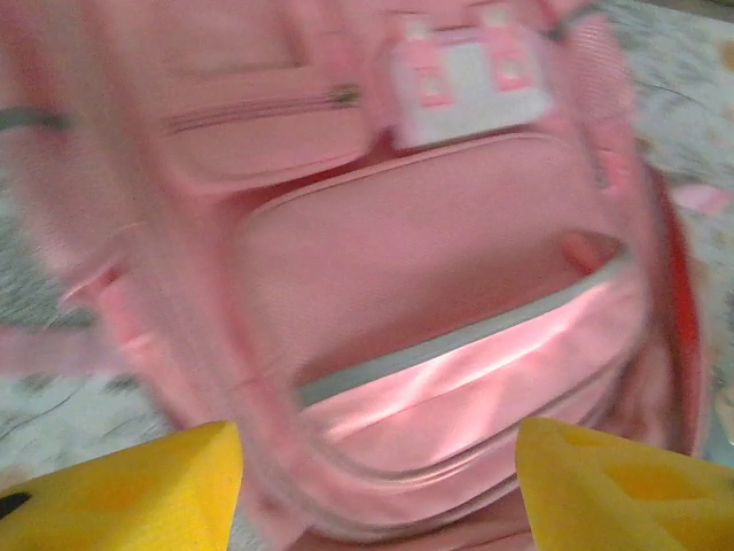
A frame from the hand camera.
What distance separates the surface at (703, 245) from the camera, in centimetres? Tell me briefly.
Roughly 39.0cm from the viewpoint.
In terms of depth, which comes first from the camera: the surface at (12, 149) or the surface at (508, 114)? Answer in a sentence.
The surface at (12, 149) sits closer.
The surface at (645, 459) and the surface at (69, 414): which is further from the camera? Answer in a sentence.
My answer is the surface at (69, 414).
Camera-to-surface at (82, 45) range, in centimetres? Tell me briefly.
19.9cm from the camera.
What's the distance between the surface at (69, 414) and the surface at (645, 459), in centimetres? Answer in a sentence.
I'd say 27.0cm.
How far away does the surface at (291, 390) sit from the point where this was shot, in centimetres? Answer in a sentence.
It's about 18.8cm away.
